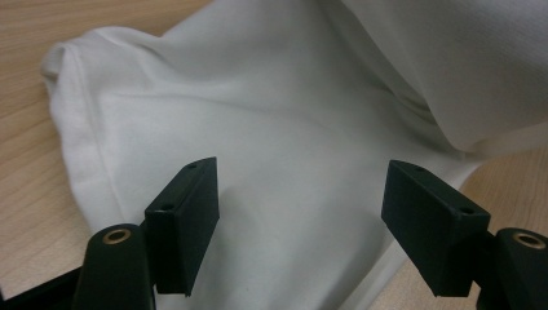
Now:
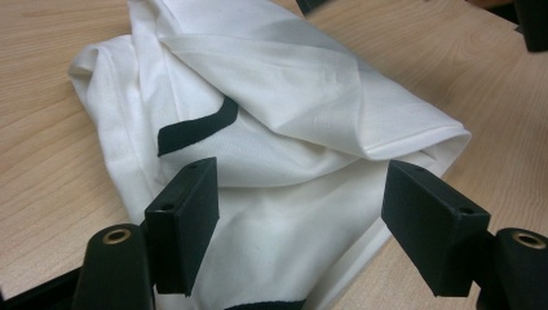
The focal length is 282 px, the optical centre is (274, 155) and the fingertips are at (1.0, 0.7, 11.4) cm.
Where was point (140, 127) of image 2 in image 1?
[113, 140]
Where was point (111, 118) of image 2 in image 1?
[78, 130]
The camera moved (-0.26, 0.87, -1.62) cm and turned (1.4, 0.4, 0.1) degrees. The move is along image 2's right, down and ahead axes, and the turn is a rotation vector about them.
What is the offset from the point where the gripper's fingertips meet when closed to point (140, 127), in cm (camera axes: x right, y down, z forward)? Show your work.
Same point in image 1: (113, 140)
Lens distortion: small
Without the rotation = (113, 140) rotated by (-1.4, -0.4, -0.1) degrees = (111, 147)
Parallax in x = 111 - 140 = -29 px
Pixels from centre = 111 - 274 = -163 px
Depth = (focal length · move right - pixels from centre · move ahead) / parallax = (282 · (-0.26) - (-163) · (-1.62)) / (-29) = (-73.32 - 264.06) / (-29) = -337.38 / (-29) = 11.6 cm
Right of the camera = (x - centre x) · depth / focal length = (140 - 274) · 11.6 / 282 = -5.5 cm
Down from the camera = (y - centre y) · depth / focal length = (127 - 155) · 11.6 / 282 = -1.2 cm
Offset = (right, down, depth) - fingertips = (-5.5, -1.2, 11.6) - (1.0, 0.7, 11.4) = (-6.5, -1.9, 0.2) cm
Between the fingers? no
